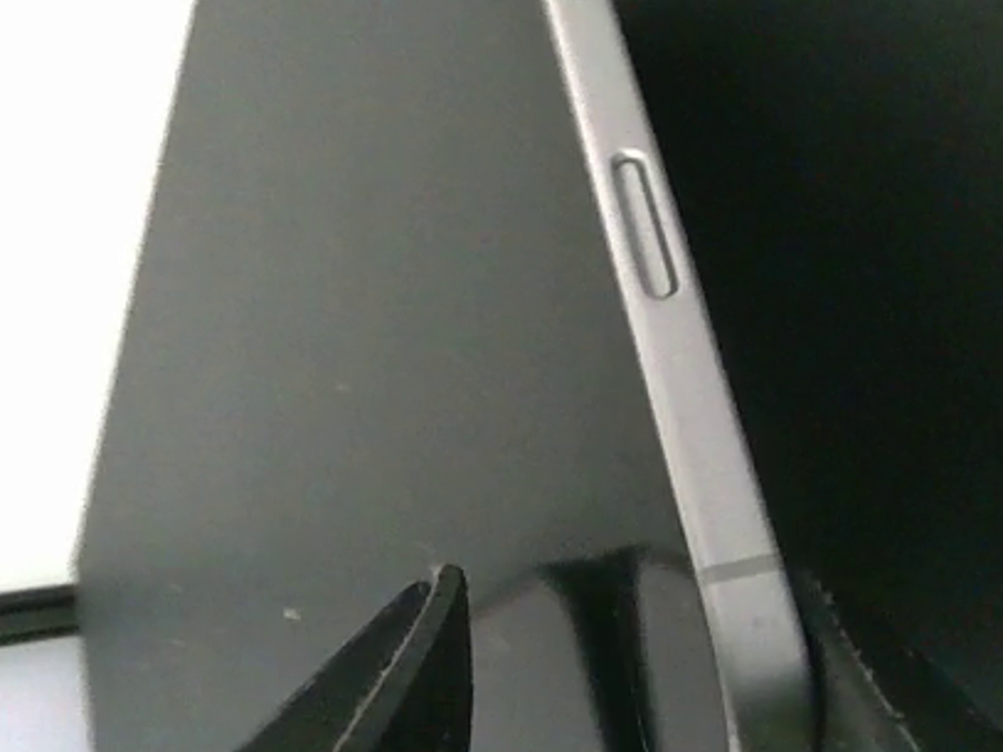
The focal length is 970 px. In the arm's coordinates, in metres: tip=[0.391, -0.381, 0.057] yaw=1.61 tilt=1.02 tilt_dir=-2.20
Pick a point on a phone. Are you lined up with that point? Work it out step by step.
Phone: pixel (720, 629)
Going straight down, the gripper lands at: (896, 584)
Error right in the picture ≈ 0.015 m, after correcting for the viewing angle (in raw pixels, the point is left of the landing spot)
Error up in the picture ≈ 0.002 m
Picture right, in the arm's axes = (cos(yaw), sin(yaw)) = (cos(1.61), sin(1.61)) = (-0.039, 0.999)
Picture up, in the arm's axes = (-sin(yaw), cos(yaw)) = (-0.999, -0.039)
Move = error right · picture right + error up · picture up = 0.015 · (-0.039, 0.999) + 0.002 · (-0.999, -0.039) = (-0.003, 0.015) m
Goal = tip + move = (0.391, -0.381) + (-0.003, 0.015) = (0.388, -0.366) m
Distance to move = √((-0.003)² + 0.015²) = 0.015 m
Lined up (within 0.02 m)? 0.015 < 0.02, so yes
